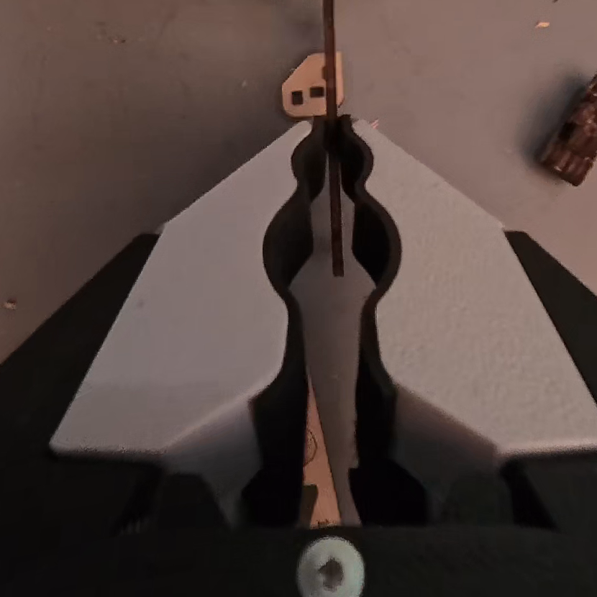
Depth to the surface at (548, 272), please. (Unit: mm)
Close to 86 millimetres.
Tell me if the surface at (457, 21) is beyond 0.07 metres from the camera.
yep
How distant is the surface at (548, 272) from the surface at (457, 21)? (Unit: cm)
Straight line: 10.8 centimetres.
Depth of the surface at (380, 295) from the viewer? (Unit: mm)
I'd estimate 85 millimetres.
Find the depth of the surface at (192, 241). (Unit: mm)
I'd say 96 millimetres.
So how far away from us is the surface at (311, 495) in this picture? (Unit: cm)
Somewhere near 17.1 centimetres.
